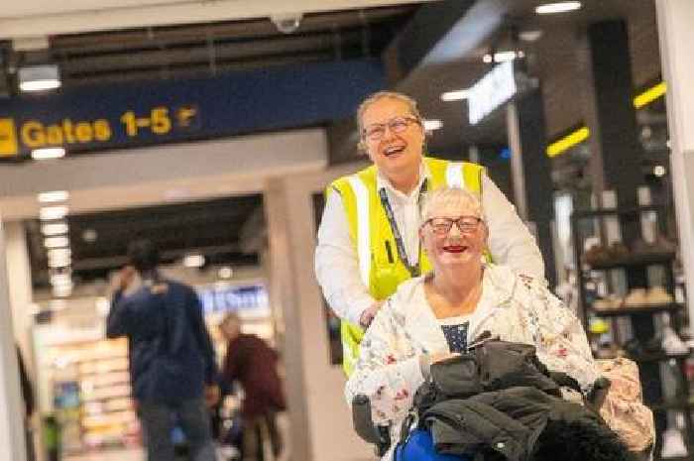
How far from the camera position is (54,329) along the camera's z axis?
131ft

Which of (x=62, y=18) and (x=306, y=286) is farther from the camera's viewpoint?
(x=306, y=286)

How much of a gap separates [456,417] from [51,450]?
63.6 feet

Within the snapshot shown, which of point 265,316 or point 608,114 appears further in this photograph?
point 265,316

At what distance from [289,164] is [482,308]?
33.4ft

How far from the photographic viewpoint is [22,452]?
6.20 meters

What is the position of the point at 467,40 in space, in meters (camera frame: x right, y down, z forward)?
(0.80, -1.27, 11.42)

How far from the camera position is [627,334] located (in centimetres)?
1153

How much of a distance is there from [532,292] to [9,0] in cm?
254

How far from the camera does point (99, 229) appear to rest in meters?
27.4

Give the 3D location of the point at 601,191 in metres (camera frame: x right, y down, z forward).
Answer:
(1.76, -0.27, 11.84)

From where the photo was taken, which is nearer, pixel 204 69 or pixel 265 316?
pixel 204 69

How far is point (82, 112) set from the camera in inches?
467

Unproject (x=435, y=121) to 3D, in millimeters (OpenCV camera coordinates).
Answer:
(824, -1013, 15922)

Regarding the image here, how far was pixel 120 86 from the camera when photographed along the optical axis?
11914 millimetres

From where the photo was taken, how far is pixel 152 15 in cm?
638

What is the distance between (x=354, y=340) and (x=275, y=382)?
36.2ft

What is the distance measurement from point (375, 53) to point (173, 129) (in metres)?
2.89

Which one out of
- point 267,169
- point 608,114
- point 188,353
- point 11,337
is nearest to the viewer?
point 11,337

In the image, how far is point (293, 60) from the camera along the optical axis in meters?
15.0

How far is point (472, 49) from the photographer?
11.9 metres

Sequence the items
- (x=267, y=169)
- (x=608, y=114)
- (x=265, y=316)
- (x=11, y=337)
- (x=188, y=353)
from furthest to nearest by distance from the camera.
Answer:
(x=265, y=316)
(x=267, y=169)
(x=608, y=114)
(x=188, y=353)
(x=11, y=337)

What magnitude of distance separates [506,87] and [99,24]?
190 inches
